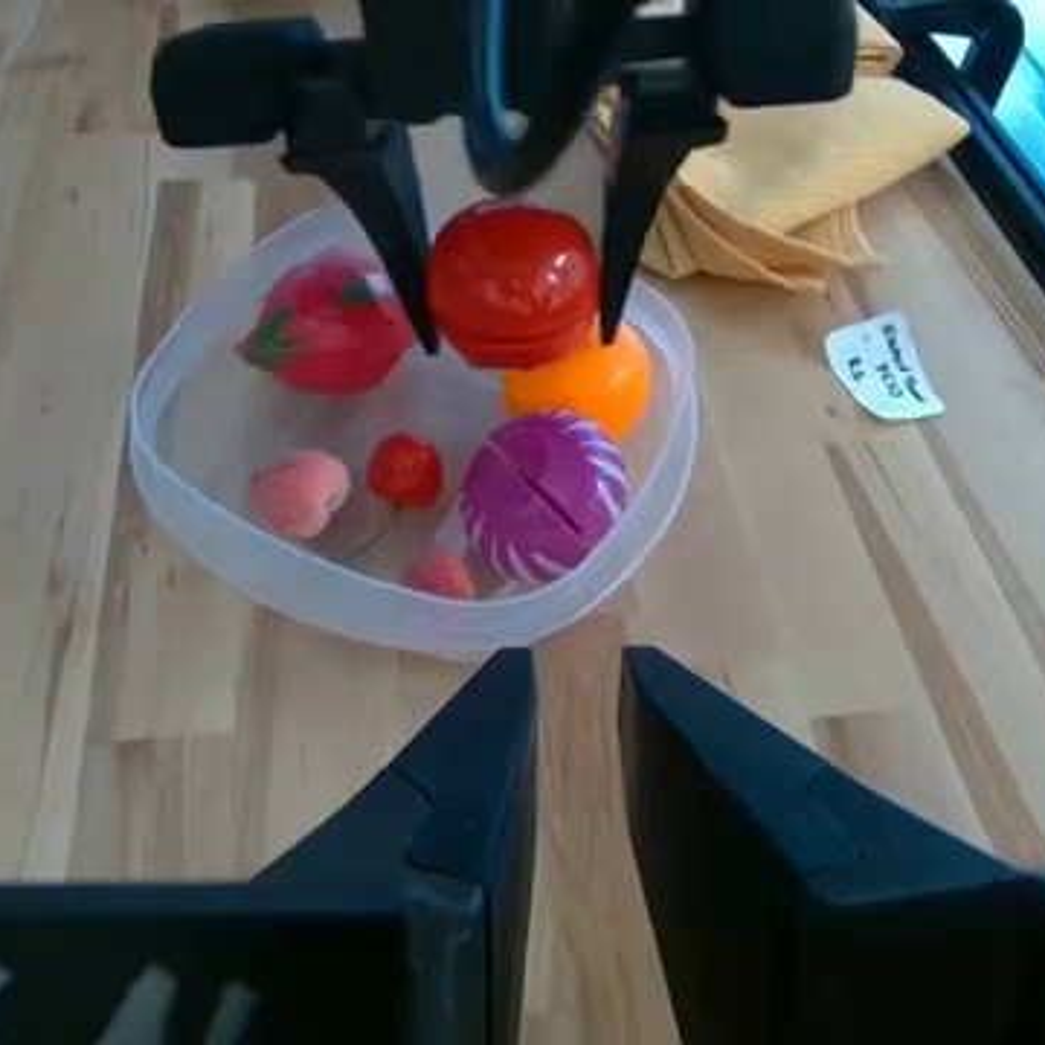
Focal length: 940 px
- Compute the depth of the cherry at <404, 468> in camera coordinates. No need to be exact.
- 13 in
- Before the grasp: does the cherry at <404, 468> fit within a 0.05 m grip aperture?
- yes
